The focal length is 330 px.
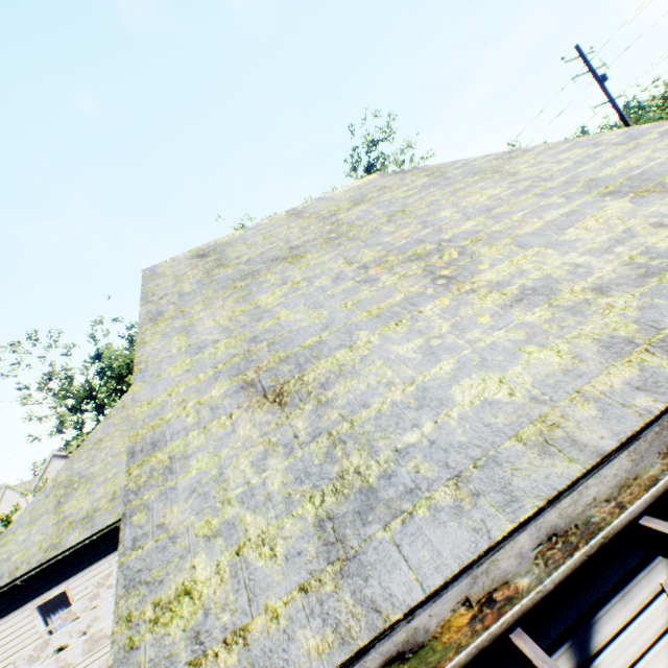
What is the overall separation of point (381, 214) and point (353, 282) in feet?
7.30

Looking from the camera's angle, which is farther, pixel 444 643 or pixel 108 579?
pixel 108 579

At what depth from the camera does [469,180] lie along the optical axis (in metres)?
5.73

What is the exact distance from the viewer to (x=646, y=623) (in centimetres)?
183

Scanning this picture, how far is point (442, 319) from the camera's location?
287 cm

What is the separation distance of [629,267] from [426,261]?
1756 millimetres

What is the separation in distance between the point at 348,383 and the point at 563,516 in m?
1.46

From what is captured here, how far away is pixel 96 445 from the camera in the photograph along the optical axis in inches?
501

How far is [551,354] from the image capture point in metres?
2.25

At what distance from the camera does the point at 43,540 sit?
32.5 feet

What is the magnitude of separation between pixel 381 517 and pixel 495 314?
6.06 feet

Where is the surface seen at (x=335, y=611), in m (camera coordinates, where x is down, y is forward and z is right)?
(1.20, 1.45, 0.01)

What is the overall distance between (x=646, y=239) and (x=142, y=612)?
4.57 meters

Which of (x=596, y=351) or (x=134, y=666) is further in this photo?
(x=596, y=351)

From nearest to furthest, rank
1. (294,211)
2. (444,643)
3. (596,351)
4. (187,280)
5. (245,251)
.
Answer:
(444,643)
(596,351)
(187,280)
(245,251)
(294,211)

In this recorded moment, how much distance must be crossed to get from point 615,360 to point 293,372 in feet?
7.33

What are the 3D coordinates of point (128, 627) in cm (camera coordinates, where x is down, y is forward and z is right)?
(142, 162, -99)

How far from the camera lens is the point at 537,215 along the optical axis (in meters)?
3.96

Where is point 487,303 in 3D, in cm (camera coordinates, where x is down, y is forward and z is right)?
(-27, 288, 133)

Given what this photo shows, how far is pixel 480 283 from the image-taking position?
10.3ft

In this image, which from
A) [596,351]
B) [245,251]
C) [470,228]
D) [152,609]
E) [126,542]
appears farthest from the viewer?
[245,251]

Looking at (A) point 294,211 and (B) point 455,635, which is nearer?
(B) point 455,635

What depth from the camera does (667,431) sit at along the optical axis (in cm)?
181
